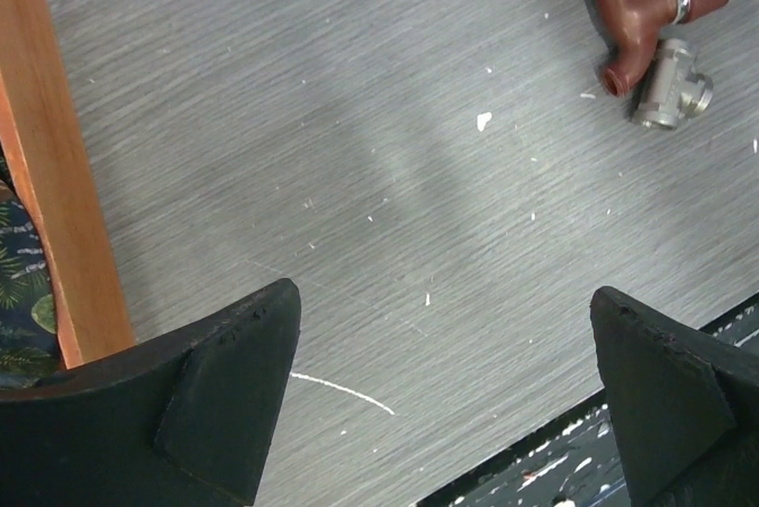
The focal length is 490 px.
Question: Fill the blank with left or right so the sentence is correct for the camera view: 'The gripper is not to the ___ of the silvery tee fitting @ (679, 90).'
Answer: Right.

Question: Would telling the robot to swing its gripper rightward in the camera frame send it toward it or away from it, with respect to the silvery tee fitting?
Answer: Toward it.

